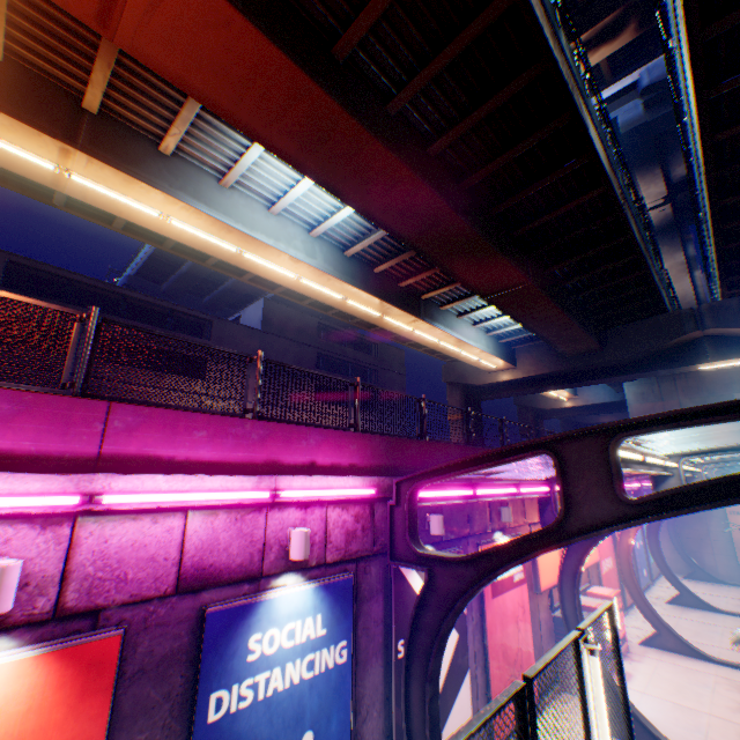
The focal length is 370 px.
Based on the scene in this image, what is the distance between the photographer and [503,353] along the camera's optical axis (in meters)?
25.2

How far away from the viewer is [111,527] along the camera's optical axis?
4.32 m

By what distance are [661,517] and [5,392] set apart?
23.8ft

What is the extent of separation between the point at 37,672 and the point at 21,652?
0.25 m

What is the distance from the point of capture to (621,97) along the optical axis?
25719mm

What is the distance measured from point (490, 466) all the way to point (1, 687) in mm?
5909

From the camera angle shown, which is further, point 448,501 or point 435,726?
point 448,501

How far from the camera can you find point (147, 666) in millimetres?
4348

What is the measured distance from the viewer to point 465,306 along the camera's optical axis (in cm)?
2067

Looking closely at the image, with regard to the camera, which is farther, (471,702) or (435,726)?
(471,702)

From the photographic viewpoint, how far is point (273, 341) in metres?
31.0

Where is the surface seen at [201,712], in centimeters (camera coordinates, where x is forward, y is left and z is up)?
(453, 206, -420)

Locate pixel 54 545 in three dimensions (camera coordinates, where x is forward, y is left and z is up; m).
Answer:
(3.95, 3.36, -1.87)

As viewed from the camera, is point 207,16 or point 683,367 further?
point 683,367

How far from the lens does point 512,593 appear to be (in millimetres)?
10477

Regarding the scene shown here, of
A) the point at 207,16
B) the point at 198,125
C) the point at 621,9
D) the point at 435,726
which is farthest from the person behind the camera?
the point at 621,9

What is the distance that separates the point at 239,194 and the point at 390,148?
18.7ft

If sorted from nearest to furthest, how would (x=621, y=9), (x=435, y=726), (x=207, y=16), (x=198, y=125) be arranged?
(x=435, y=726) → (x=207, y=16) → (x=198, y=125) → (x=621, y=9)

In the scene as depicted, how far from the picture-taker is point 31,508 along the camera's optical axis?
3.76 m

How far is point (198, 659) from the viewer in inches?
183

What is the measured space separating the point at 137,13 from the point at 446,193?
309 inches

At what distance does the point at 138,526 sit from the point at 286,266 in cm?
1110

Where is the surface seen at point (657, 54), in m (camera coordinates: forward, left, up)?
(22.09, -17.16, 18.81)
